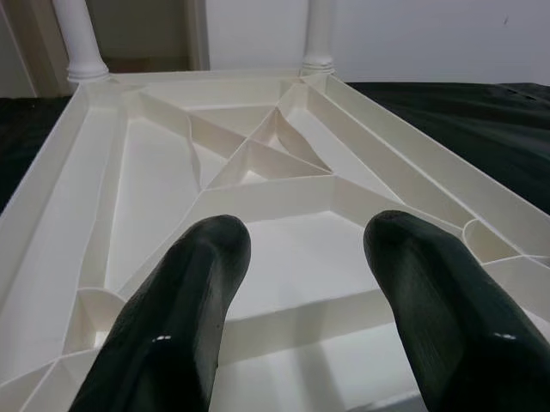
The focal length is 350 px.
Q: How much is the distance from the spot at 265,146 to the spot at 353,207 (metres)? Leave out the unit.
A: 0.091
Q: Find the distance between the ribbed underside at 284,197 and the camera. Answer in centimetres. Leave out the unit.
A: 27.0
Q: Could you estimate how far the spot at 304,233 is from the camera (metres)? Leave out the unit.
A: 0.259
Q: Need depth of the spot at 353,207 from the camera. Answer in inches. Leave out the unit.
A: 10.4
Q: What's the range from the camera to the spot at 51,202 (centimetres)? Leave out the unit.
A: 23.5
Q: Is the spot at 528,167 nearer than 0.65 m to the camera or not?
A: yes
